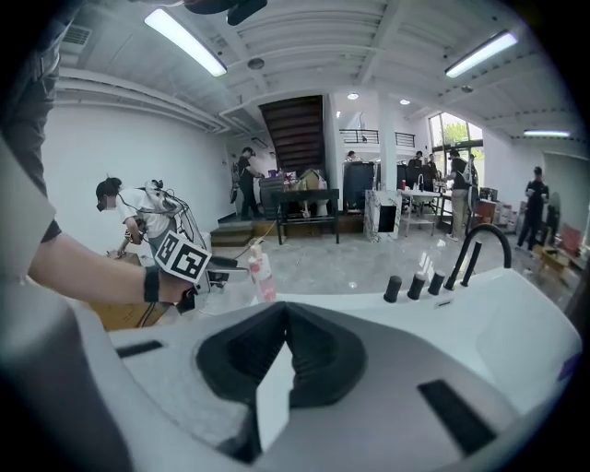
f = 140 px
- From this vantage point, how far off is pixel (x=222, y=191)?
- 3.17 m
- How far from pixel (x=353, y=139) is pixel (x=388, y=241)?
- 7.06 m
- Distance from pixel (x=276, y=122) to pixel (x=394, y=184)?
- 2.79 m
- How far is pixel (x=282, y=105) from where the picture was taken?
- 2.24 m
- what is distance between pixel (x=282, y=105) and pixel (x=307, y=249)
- 2.90 m
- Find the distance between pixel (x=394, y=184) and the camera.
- 2.09 m
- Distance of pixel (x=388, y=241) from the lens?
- 1.99 m
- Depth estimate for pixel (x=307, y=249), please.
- 2.07 m
